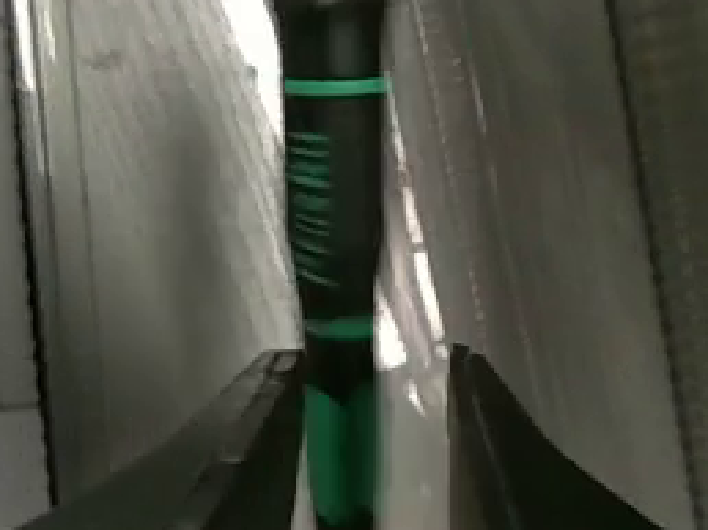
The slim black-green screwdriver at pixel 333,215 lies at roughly 13 centimeters from the camera.
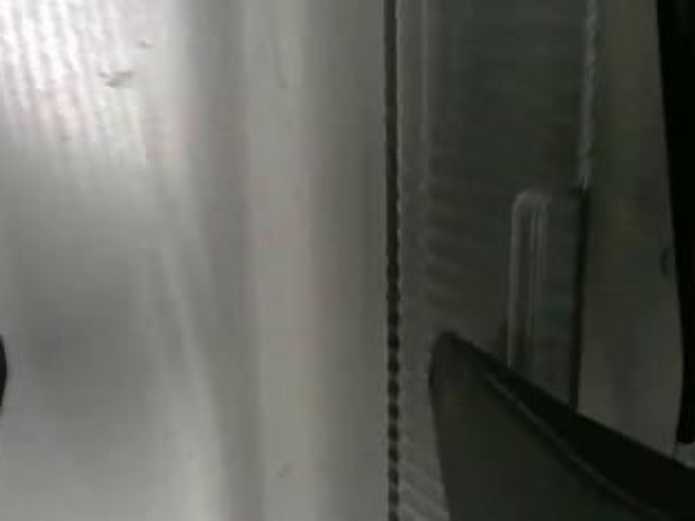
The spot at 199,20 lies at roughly 20 centimeters from the camera.
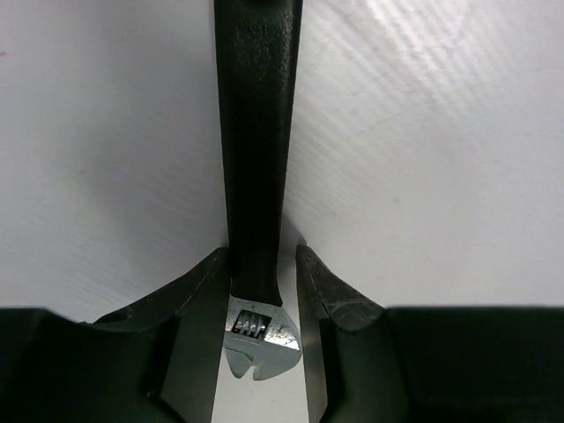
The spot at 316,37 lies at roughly 10 centimeters from the camera.
